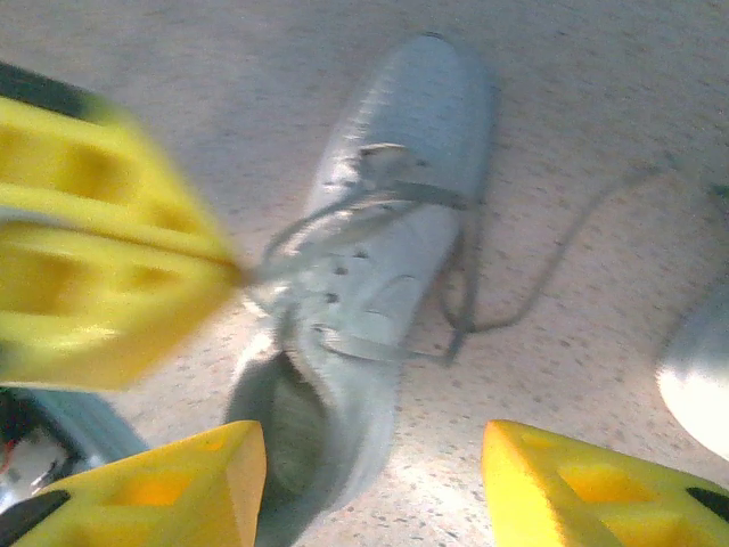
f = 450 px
[request] How far ahead of the fingertips is the shoe at pixel (401, 173), measured along the gripper's pointing direction? In cm, please.
[reply] 14.4
[request] Relative to where the hand is now, is the shoe at pixel (401, 173) left or right?
[reply] right
